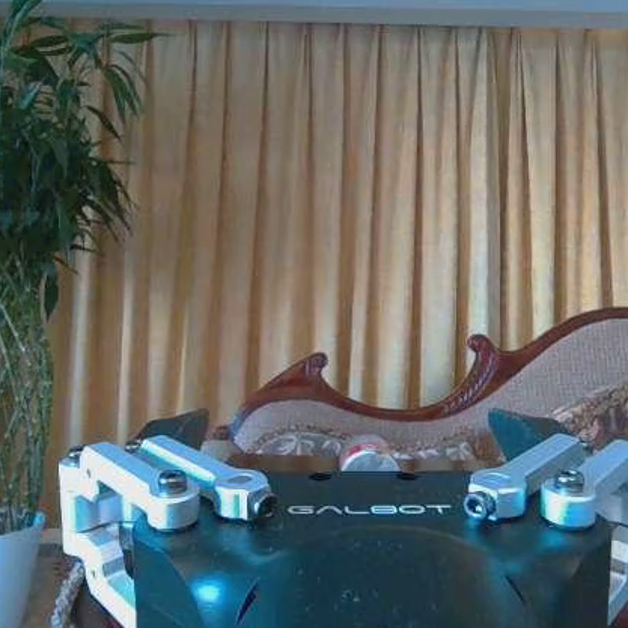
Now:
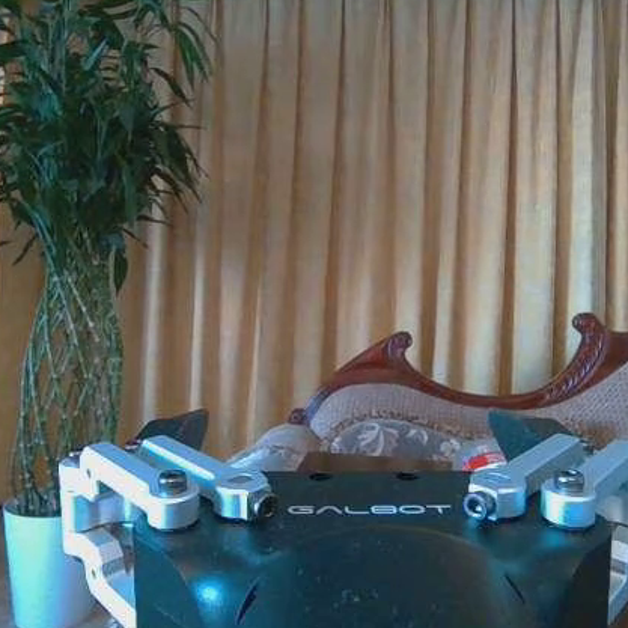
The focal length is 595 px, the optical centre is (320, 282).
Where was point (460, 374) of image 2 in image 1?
[373, 390]
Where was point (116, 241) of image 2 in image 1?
[48, 269]
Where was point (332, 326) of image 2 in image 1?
[255, 347]
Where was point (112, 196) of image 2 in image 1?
[45, 226]
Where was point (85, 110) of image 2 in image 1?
[20, 145]
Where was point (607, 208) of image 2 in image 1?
[501, 240]
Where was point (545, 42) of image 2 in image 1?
[447, 93]
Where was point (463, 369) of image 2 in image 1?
[375, 386]
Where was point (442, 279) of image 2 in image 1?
[356, 303]
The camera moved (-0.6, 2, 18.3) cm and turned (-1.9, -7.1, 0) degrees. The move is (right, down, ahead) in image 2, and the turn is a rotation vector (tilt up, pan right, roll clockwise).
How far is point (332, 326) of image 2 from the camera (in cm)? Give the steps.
Same point in image 1: (255, 347)
Lens distortion: small
With the camera's turn undone = (255, 347) rotated by (1.9, 7.1, 0) degrees = (329, 327)
Parallax in x = 329 - 332 = -3 px, too small to triangulate
Depth by eye ≈ 243.3 cm
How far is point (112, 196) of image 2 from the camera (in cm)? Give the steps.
Same point in image 1: (45, 226)
Lens distortion: small
With the camera's turn undone = (45, 226) rotated by (1.9, 7.1, 0) degrees = (129, 209)
Parallax in x = 129 - 112 = 17 px
Pixels from centre = 129 - 320 = -191 px
Depth = (focal length * move right - pixels from centre * move ahead) / parallax = (595 * (-0.6) - (-191) * 18.3) / 17 = (-357 - (-3495.3)) / 17 = 3138.3 / 17 = 184.6 cm
